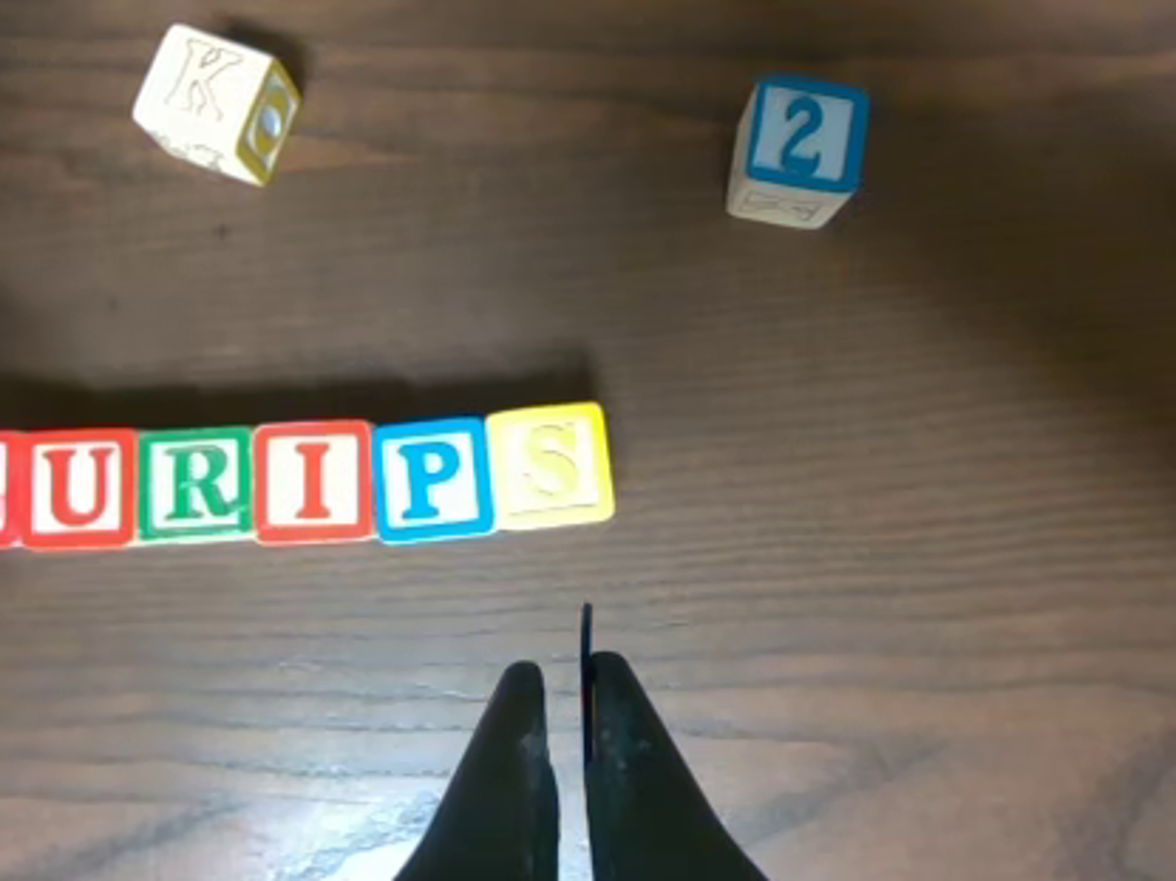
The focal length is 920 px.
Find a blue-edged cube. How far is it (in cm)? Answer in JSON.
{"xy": [434, 505], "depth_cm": 23.1}
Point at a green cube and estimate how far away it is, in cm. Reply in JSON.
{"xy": [191, 463], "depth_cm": 23.4}
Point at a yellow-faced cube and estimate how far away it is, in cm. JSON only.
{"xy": [216, 111], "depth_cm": 24.5}
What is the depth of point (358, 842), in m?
0.252
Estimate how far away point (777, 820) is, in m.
0.251
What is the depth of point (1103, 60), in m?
0.275
